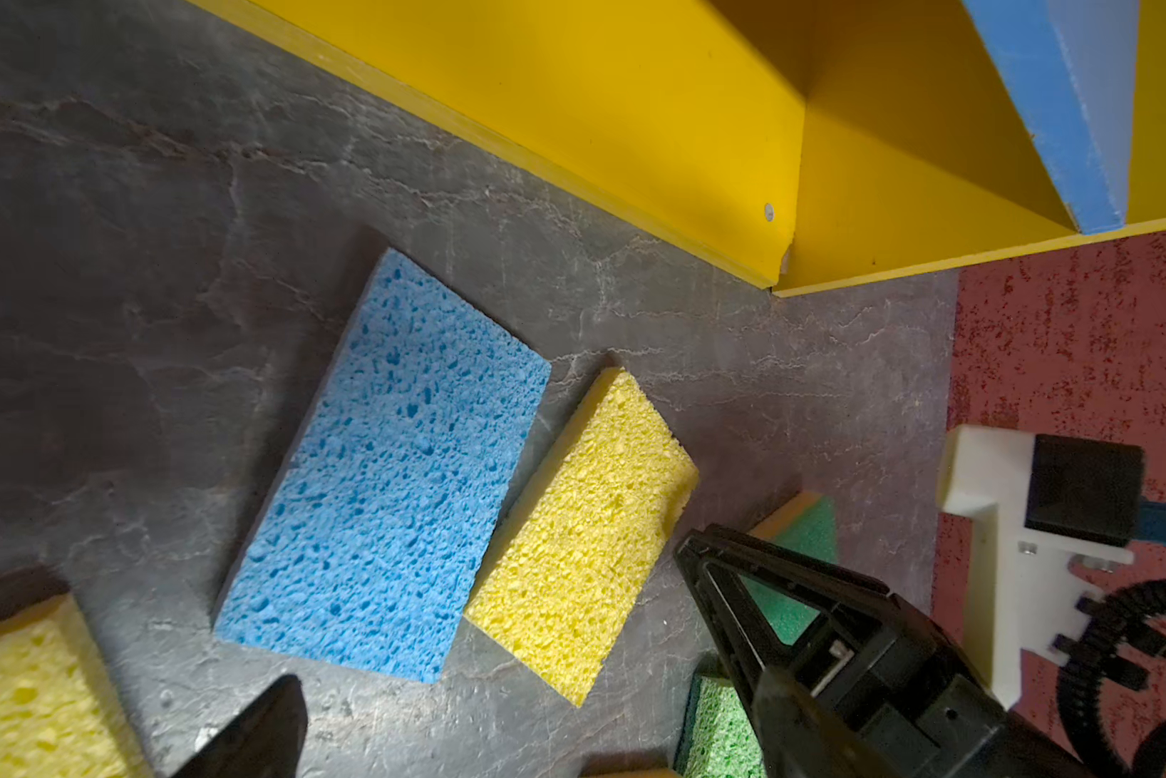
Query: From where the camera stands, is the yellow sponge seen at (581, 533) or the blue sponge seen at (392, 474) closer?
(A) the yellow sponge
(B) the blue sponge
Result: (B)
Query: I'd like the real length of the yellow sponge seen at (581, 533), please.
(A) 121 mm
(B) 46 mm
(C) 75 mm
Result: (A)
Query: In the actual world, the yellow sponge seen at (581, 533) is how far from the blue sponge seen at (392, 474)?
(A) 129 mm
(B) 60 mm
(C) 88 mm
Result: (C)
